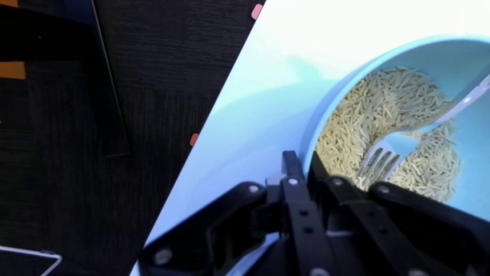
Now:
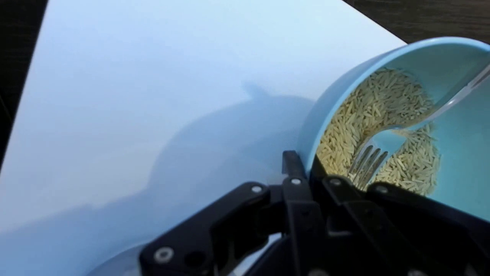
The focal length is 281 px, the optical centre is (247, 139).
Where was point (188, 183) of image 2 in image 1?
hidden
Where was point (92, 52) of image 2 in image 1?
[295, 48]
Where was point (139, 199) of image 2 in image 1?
hidden
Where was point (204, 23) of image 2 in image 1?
[405, 26]
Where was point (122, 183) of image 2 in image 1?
hidden
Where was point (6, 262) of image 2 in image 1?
hidden
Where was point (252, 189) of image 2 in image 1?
on the gripper
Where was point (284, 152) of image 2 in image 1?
on the gripper
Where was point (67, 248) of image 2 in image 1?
hidden
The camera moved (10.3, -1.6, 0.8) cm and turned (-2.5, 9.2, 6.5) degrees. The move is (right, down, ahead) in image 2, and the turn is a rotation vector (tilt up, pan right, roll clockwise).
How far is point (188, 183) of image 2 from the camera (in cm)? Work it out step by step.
In image 1: hidden, so can't triangulate
Depth by eye ≈ 23.8 cm
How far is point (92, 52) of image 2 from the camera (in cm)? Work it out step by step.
In image 1: (295, 48)
Lens distortion: small
Without the rotation = (295, 48) rotated by (2.5, -9.2, -6.5) degrees = (239, 33)
Shift in x = 239 - 92 = 147 px
Pixels from centre = 239 - 247 = -8 px
Depth = (focal length × move right - pixels from centre × move ahead) / shift = (281 × 10.3 - (-8) × 0.8) / 147 = (2894.3 - (-6.4)) / 147 = 2900.7 / 147 = 19.7 cm
